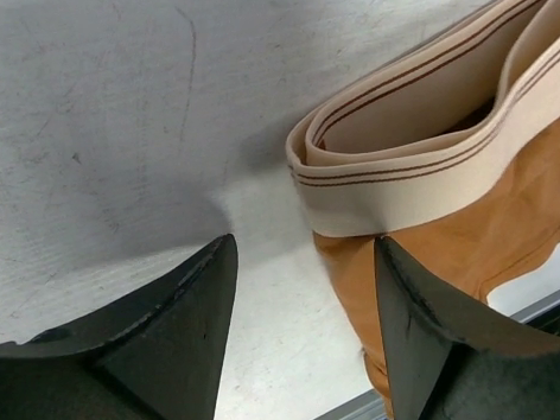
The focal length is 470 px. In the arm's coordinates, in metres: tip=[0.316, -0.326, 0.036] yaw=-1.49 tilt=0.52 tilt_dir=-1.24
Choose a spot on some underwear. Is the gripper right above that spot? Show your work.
Underwear: at (471, 150)
Spot straight below the gripper: (283, 208)
Gap right in the picture ~ 0.048 m
Gap up in the picture ~ 0.029 m
Picture right, in the arm's axes = (cos(yaw), sin(yaw)) = (cos(-1.49), sin(-1.49)) = (0.081, -0.997)
Picture up, in the arm's axes = (-sin(yaw), cos(yaw)) = (0.997, 0.081)
Move = gap right * picture right + gap up * picture up = 0.048 * (0.081, -0.997) + 0.029 * (0.997, 0.081) = (0.033, -0.046) m
New position = tip + move = (0.316, -0.326) + (0.033, -0.046) = (0.349, -0.372) m
Length of the move = sqrt(0.033**2 + (-0.046)**2) = 0.057 m
Lined up (within 0.02 m)? 0.057 >= 0.02, so no
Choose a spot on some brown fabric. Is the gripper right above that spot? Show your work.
Brown fabric: at (547, 197)
Spot straight below the gripper: (283, 208)
Gap right in the picture ~ 0.140 m
Gap up in the picture ~ -0.052 m (measured parallel to the ground, though from here the point appears above the landing spot)
Picture right, in the arm's axes = (cos(yaw), sin(yaw)) = (cos(-1.49), sin(-1.49)) = (0.081, -0.997)
Picture up, in the arm's axes = (-sin(yaw), cos(yaw)) = (0.997, 0.081)
Move = gap right * picture right + gap up * picture up = 0.140 * (0.081, -0.997) + (-0.052) * (0.997, 0.081) = (-0.041, -0.144) m
New position = tip + move = (0.316, -0.326) + (-0.041, -0.144) = (0.275, -0.470) m
Length of the move = sqrt((-0.041)**2 + (-0.144)**2) = 0.150 m
Lined up (within 0.02 m)? 0.150 >= 0.02, so no
